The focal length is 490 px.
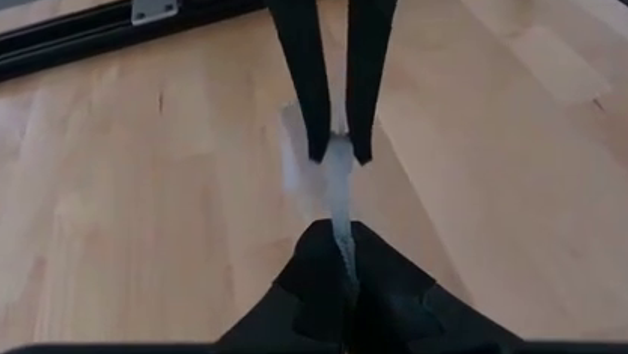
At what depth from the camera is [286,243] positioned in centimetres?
31.7

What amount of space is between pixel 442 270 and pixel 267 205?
0.123 m

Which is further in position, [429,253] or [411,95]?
[411,95]

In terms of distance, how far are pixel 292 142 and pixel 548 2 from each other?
27.7cm

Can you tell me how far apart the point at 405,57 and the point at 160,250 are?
258 mm

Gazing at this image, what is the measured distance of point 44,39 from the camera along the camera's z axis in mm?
520

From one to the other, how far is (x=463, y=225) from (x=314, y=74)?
0.204 metres

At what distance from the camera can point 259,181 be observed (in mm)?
355

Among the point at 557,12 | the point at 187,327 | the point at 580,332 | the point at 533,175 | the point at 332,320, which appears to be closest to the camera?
the point at 332,320

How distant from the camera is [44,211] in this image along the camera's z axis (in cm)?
36.7

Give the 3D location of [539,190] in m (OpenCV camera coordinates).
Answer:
(0.143, 0.008, 0.316)

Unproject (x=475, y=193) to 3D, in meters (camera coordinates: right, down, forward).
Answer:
(0.104, 0.011, 0.321)

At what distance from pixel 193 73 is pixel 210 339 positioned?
0.873 feet

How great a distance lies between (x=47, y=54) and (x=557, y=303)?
50.8cm

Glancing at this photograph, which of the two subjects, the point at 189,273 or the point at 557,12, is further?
the point at 557,12

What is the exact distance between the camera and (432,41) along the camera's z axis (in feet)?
1.422

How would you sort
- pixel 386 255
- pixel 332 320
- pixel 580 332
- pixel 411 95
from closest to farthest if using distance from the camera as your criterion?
pixel 332 320
pixel 386 255
pixel 580 332
pixel 411 95

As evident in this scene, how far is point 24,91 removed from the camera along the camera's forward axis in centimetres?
48.1

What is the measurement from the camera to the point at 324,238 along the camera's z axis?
0.095 meters

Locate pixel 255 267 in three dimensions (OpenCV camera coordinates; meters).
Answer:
(-0.037, 0.057, 0.308)

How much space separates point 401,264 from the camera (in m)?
0.084

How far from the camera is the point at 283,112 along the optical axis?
0.401m
